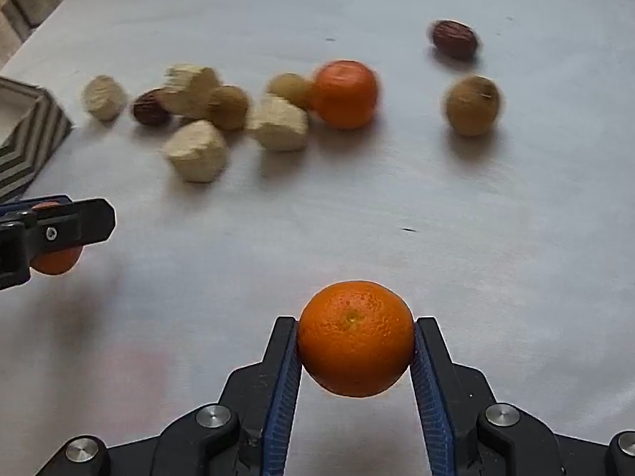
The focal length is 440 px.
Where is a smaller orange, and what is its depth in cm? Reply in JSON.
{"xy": [345, 90], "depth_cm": 19.1}
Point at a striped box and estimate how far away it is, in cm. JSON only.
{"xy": [42, 126], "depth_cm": 23.4}
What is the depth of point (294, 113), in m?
0.195
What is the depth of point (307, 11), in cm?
27.2
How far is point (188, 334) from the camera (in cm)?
16.9
